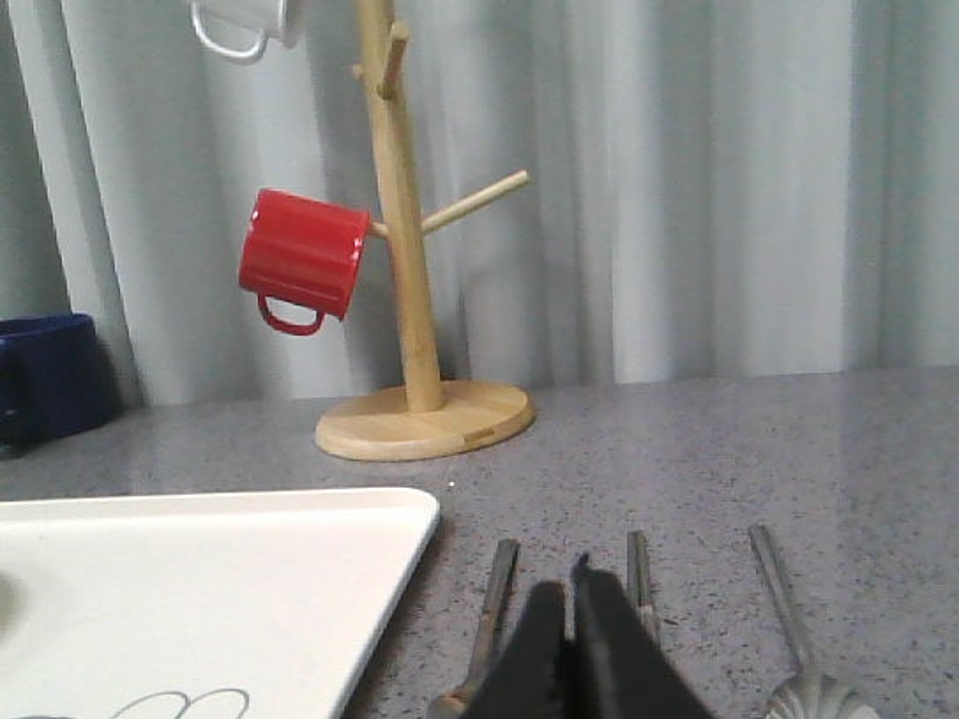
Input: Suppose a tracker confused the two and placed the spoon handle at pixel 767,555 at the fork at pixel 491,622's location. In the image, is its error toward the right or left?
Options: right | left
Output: left
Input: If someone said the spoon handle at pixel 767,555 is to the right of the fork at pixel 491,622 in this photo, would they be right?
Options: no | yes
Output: yes
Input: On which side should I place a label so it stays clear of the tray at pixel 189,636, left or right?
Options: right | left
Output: right
